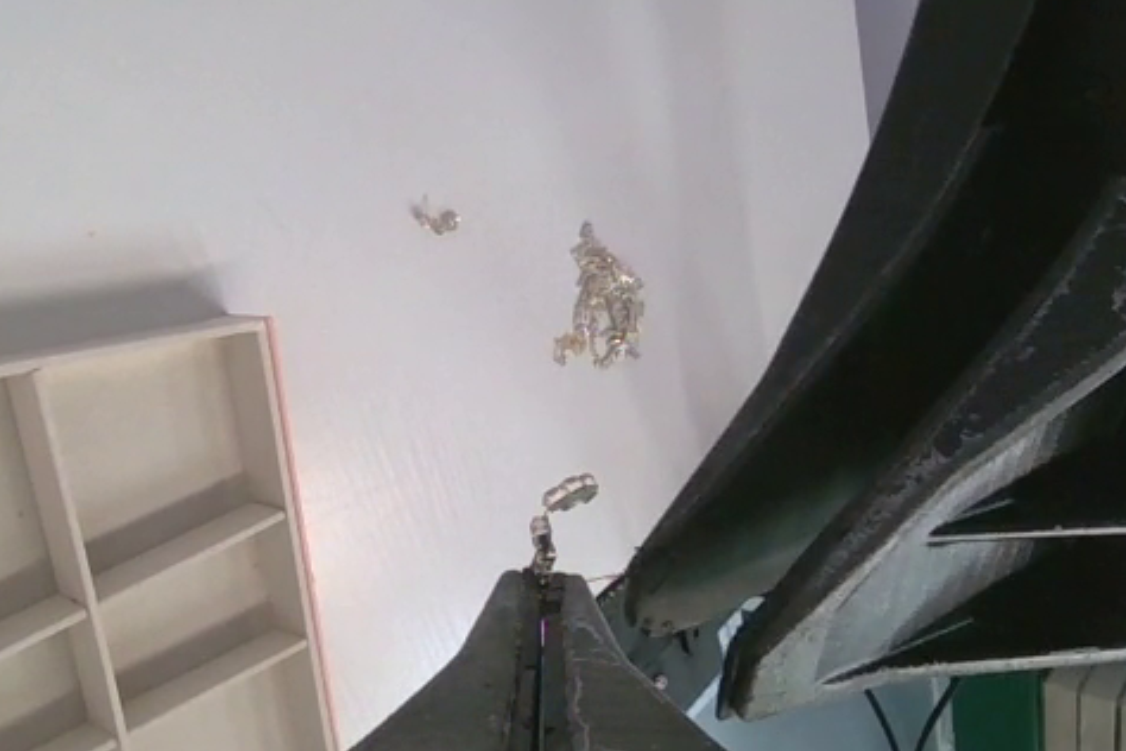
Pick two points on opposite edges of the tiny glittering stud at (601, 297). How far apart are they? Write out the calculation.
True size ≈ 6.4 cm
Edge pixels: (594, 364), (607, 248)
Apparent size = √((607 − 594)² + (364 − 248)²) = 117 px
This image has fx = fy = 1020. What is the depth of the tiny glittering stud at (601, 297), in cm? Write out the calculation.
Depth = focal length × true size ÷ apparent size = 1020 × 6.4 ÷ 117 = 55.8 cm
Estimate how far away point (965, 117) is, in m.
0.161
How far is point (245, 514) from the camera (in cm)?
39.3
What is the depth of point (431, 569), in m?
0.492
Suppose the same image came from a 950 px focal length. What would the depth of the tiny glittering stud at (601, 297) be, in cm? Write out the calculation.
Depth = focal length × true size ÷ apparent size = 950 × 6.4 ÷ 117 = 52.0 cm
